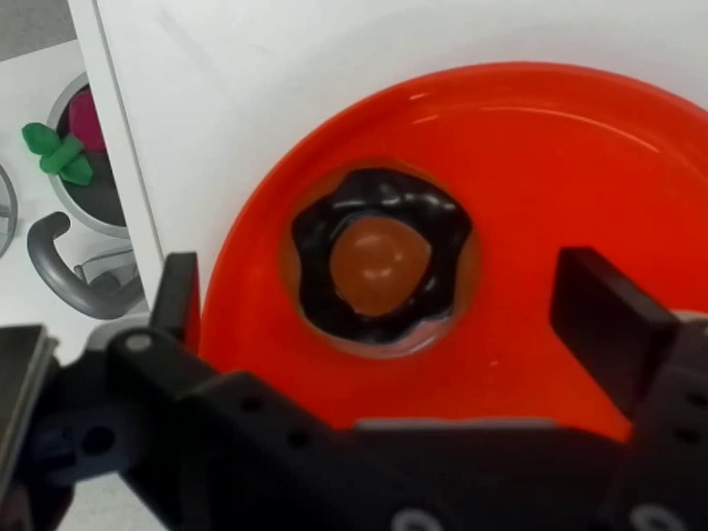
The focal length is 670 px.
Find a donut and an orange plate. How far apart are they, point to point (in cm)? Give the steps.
Donut: pixel (381, 263), depth: about 20.3 cm
Orange plate: pixel (560, 150), depth: about 20.3 cm
Difference across the image: about 6.4 cm
Depth difference = 20.3 - 20.3 = 0.0 cm
Straight-line distance = sqrt(difference across the image^2 + depth difference^2) = sqrt(6.4^2 + 0.0^2) = 6.4 cm
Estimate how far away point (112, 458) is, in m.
0.114
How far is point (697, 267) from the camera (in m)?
0.197
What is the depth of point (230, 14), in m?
0.227
